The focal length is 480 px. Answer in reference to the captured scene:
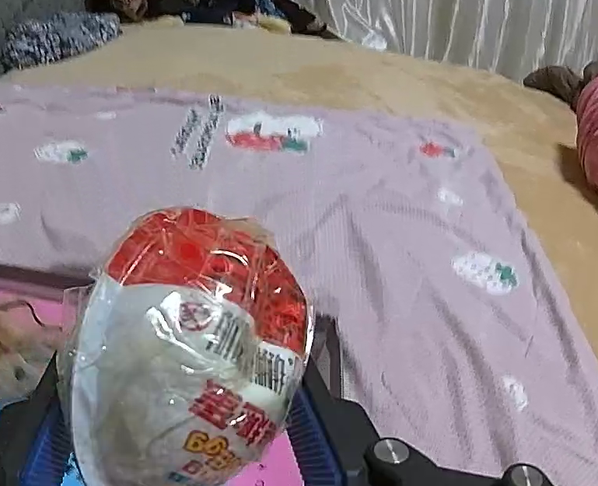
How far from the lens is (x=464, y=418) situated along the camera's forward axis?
0.33 metres

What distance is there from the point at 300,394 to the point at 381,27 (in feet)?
7.95

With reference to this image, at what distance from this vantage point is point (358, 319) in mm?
395

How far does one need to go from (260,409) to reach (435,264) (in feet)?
1.34

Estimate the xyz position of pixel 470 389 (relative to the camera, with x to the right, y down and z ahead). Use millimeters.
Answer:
(141, 113, 350)

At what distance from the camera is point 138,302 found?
88 mm

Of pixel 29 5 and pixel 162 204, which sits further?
pixel 29 5

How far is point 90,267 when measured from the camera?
0.39 metres

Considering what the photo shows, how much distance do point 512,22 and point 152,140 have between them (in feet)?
7.98

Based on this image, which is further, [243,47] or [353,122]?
[243,47]

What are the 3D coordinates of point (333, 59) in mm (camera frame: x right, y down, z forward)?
(108, -474, 1188)

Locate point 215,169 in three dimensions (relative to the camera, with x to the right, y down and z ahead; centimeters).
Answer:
(-10.1, -8.9, 56.9)

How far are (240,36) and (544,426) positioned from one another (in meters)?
1.29

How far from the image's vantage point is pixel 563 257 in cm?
54.2

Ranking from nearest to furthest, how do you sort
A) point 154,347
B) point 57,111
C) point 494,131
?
point 154,347 < point 57,111 < point 494,131

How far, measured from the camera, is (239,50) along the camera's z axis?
1.16 metres

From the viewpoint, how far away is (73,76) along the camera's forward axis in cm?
88.1

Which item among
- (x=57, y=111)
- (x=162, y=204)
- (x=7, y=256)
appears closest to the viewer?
(x=7, y=256)

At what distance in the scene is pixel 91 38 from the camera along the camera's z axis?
110.2 cm

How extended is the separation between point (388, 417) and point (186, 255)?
268 mm

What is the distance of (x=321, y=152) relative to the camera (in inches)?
25.81

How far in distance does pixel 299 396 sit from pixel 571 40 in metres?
3.04

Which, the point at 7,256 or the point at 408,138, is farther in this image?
the point at 408,138
